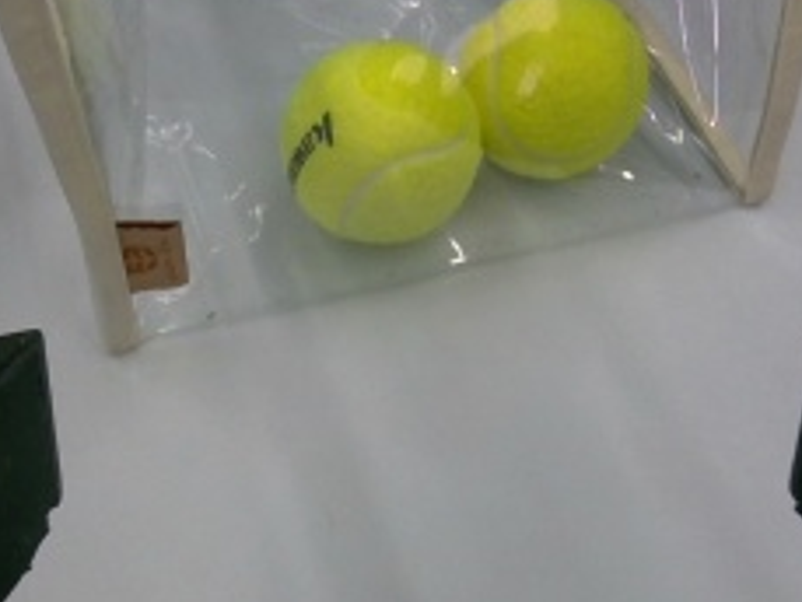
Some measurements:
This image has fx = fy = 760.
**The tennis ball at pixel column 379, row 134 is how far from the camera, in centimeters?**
22.7

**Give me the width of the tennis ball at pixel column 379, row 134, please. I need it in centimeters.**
6.2

